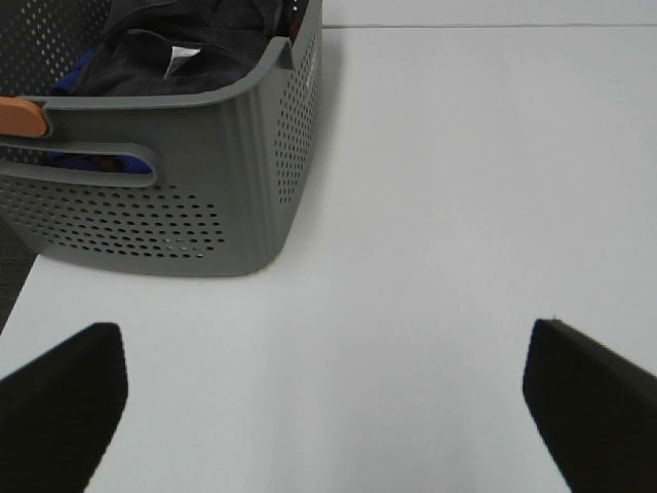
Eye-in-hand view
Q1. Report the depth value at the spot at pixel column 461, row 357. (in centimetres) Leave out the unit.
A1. 38

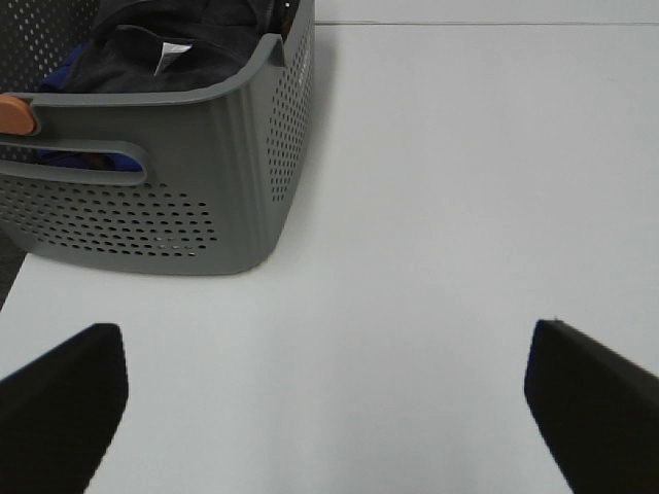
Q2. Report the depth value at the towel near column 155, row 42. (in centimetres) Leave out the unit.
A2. 46

